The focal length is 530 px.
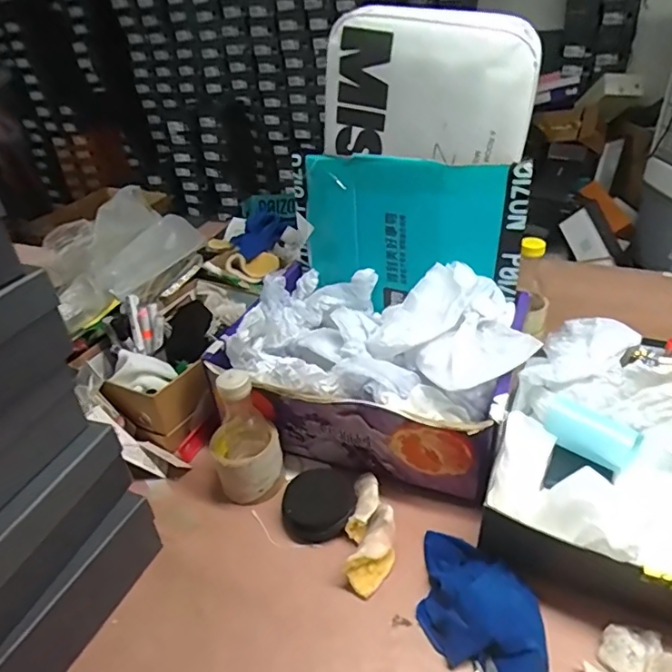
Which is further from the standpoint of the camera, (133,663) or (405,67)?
(405,67)

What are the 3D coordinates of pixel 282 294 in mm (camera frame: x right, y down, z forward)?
(-84, -66, 841)

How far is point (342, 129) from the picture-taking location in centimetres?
79.0

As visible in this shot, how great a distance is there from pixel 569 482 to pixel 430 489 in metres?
0.183

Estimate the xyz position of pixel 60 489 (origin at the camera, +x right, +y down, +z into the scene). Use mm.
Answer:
(-269, 149, 516)

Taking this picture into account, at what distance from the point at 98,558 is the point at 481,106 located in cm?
69.8

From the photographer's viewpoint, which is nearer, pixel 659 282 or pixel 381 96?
pixel 381 96

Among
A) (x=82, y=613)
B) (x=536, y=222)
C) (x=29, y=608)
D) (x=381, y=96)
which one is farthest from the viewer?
(x=536, y=222)

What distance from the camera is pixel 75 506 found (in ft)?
1.773

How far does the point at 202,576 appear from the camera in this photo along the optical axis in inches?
24.77

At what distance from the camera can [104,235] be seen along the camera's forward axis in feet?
2.806

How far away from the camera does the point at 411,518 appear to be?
66.1cm

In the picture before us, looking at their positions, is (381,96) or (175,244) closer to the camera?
(381,96)

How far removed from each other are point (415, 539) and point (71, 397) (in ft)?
1.379

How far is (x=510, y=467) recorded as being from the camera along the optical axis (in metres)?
0.631

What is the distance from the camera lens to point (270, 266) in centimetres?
106.4

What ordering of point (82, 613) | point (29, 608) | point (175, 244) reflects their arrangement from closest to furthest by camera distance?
1. point (29, 608)
2. point (82, 613)
3. point (175, 244)

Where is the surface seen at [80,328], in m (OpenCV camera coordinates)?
(-0.412, -0.012, 0.853)

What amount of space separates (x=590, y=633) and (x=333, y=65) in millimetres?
759

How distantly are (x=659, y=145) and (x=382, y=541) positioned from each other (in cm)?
221.1

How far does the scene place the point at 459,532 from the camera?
648 millimetres

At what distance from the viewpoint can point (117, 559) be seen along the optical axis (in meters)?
0.590

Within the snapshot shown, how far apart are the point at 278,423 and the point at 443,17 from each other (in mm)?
560
